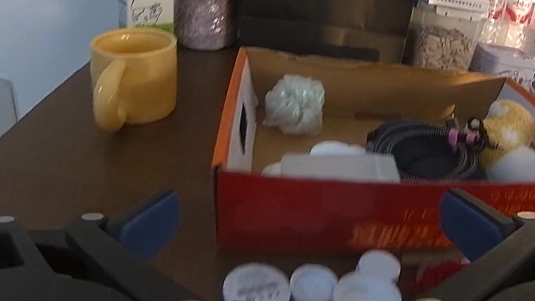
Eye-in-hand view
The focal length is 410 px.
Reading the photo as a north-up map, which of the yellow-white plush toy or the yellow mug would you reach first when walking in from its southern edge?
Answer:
The yellow-white plush toy.
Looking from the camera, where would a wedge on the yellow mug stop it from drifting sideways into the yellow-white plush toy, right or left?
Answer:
Right.
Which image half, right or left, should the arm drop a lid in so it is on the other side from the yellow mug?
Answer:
Right.
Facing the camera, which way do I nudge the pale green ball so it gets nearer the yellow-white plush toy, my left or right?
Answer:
Left.
